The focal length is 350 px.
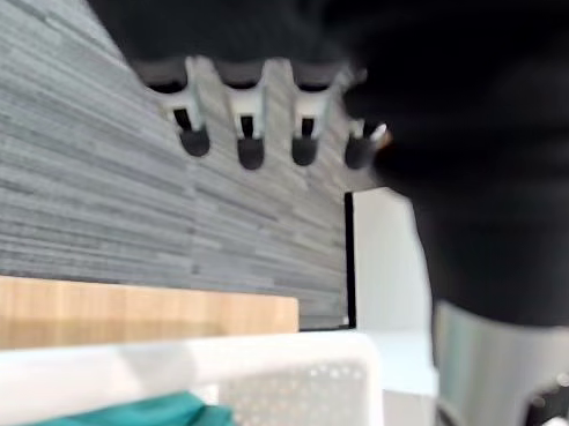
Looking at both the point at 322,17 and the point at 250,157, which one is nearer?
the point at 322,17

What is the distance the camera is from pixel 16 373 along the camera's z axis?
0.071 metres

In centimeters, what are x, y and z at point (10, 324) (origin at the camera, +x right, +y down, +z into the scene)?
(-12.6, 5.2, 15.1)

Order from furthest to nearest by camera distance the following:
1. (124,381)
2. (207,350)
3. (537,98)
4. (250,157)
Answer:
(250,157) > (207,350) > (124,381) > (537,98)

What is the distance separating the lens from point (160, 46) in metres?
0.078

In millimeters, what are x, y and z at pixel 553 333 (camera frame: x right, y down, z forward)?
(41, 19, 55)

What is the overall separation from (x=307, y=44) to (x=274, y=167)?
3.802 feet

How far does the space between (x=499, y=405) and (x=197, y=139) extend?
0.143 metres

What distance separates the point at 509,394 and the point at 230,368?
0.304ft

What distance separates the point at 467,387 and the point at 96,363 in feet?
0.280

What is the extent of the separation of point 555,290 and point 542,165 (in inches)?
0.75

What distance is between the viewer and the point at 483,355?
0.060 m

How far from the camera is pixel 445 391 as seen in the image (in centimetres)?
6.6

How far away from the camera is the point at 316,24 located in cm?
6.3

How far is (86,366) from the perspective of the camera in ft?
0.273

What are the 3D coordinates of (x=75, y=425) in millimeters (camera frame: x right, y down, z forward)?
(-95, 97, 148)

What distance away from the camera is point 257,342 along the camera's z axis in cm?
14.6

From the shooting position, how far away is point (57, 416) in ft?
0.255

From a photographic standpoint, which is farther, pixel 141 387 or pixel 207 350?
pixel 207 350

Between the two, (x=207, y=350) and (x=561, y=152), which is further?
(x=207, y=350)

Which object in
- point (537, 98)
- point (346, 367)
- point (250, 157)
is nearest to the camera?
point (537, 98)

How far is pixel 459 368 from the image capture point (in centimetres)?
6.3
